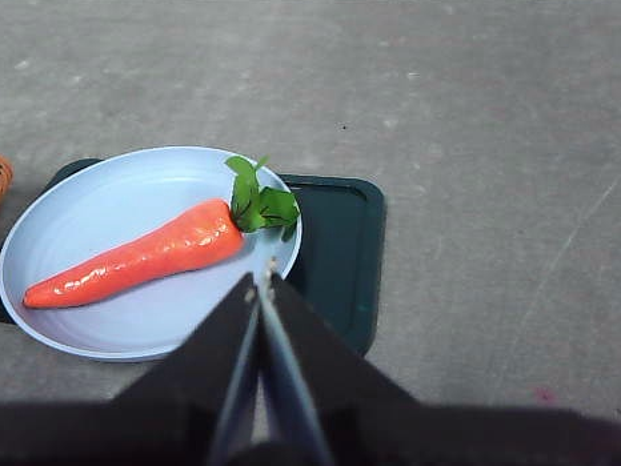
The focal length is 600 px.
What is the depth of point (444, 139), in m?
0.51
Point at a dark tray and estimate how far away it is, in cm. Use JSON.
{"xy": [336, 268], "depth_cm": 40.0}
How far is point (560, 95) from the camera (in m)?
0.54
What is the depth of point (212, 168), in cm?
46.1
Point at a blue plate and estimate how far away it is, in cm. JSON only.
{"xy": [117, 200], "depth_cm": 45.6}
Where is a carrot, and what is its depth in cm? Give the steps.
Pixel: (205, 234)
Edge pixels: (26, 305), (268, 189)
Apparent size = √((268 − 26)² + (305 − 189)²) = 268 px
Real size ≈ 16.7 cm
Distance = focal length × real size ÷ apparent size = 600 × 16.7 ÷ 268 = 37.4 cm
